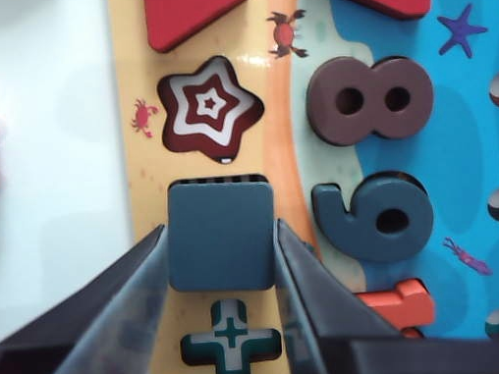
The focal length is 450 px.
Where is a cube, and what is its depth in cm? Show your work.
Position in the image: (220, 236)
Opposite edges: (219, 181), (221, 289)
Apparent size = sqrt((221 - 219)^2 + (289 - 181)^2) = 108 px
Actual size: about 3.1 cm
Depth = focal length * actual size / apparent size = 450 * 3.1 / 108 = 12.9 cm
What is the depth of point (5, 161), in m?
0.14
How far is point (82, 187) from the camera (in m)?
0.15
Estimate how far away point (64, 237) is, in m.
0.15
